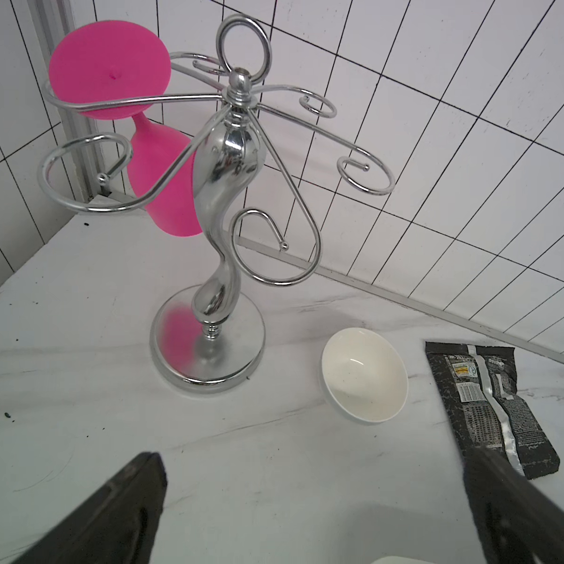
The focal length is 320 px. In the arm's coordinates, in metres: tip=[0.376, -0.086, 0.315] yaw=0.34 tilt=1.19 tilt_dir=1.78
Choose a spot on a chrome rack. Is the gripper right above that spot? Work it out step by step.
Chrome rack: pixel (225, 196)
Where the gripper would land: (213, 536)
Gap right in the picture ≈ -0.047 m (measured parallel to the ground, though from here the point appears right of the landing spot)
Gap up in the picture ≈ 0.185 m
Picture right, in the arm's axes = (cos(yaw), sin(yaw)) = (cos(0.34), sin(0.34)) = (0.943, 0.333)
Picture up, in the arm's axes = (-sin(yaw), cos(yaw)) = (-0.333, 0.943)
Move = gap right × picture right + gap up × picture up = -0.047 × (0.943, 0.333) + 0.185 × (-0.333, 0.943) = (-0.106, 0.159) m
New position = tip + move = (0.376, -0.086) + (-0.106, 0.159) = (0.270, 0.073) m
Length of the move = √((-0.106)² + 0.159²) = 0.191 m
Lined up (within 0.02 m)? 0.191 ≥ 0.02, so no
